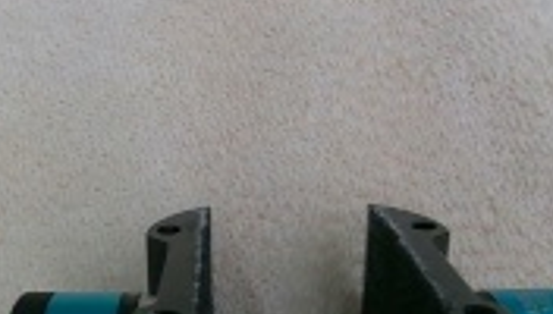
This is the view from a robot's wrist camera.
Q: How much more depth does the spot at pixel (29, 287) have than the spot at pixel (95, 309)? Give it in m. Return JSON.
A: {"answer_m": 0.061}
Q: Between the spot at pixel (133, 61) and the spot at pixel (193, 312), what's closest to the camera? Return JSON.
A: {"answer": "spot at pixel (193, 312)"}
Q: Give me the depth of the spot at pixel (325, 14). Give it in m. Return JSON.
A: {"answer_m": 0.174}
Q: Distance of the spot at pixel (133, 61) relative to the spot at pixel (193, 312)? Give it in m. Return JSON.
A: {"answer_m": 0.101}
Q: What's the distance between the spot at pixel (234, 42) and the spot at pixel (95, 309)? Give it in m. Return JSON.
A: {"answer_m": 0.100}
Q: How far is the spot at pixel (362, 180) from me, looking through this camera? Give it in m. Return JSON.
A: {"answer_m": 0.160}
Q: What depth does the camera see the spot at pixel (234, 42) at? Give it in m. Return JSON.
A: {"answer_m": 0.170}
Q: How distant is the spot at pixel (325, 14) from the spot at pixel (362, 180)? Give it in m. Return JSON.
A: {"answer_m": 0.043}
